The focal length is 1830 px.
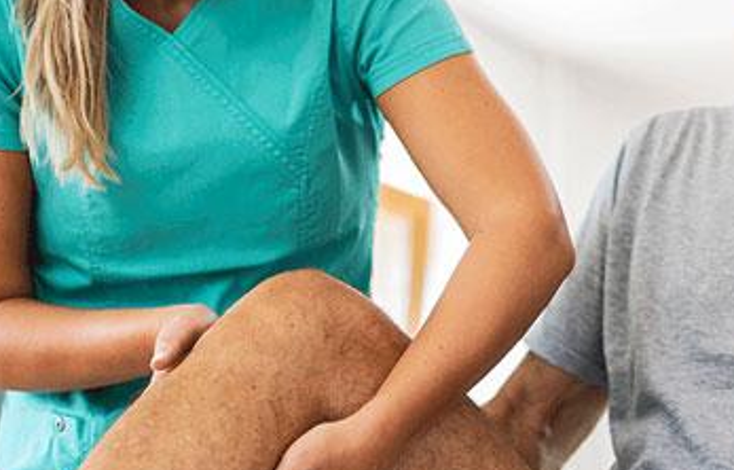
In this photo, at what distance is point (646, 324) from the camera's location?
1659 mm

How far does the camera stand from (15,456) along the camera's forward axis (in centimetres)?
156

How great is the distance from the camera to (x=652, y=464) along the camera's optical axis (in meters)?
1.58

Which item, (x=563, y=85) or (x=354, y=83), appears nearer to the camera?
(x=354, y=83)

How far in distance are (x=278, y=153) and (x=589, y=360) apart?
16.3 inches

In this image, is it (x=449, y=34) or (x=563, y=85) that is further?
(x=563, y=85)

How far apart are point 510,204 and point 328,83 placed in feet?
0.67

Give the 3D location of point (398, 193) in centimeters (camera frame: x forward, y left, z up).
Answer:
(462, -8, 10)

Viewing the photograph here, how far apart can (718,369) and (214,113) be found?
0.49 m

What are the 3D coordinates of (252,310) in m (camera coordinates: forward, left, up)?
(1.26, 0.08, -0.05)

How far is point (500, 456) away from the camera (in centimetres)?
144

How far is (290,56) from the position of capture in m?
1.54

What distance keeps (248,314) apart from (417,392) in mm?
136

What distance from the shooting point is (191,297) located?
1.54m

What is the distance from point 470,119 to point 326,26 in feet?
0.50

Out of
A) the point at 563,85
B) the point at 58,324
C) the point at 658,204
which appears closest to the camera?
the point at 58,324

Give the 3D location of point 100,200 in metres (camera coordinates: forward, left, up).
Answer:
(1.51, 0.22, 0.03)

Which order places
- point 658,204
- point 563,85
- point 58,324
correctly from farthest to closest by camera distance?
point 563,85
point 658,204
point 58,324

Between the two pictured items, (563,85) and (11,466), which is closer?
(11,466)

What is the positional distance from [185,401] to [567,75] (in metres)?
4.11

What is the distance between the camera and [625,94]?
5372 millimetres

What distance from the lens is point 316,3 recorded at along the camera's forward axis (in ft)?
5.10

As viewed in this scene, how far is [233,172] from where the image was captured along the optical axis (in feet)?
4.96
